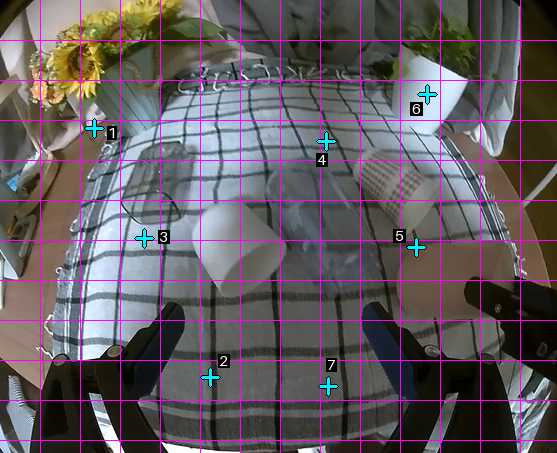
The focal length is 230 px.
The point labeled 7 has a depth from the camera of 16.3 cm.
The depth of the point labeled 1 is 40.1 cm.
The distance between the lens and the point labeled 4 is 32.1 cm.
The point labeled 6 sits 28.3 cm from the camera.
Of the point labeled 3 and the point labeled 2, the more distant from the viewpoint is the point labeled 3.
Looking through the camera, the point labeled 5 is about 23.3 cm away.
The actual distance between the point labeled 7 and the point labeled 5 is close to 18.2 cm.
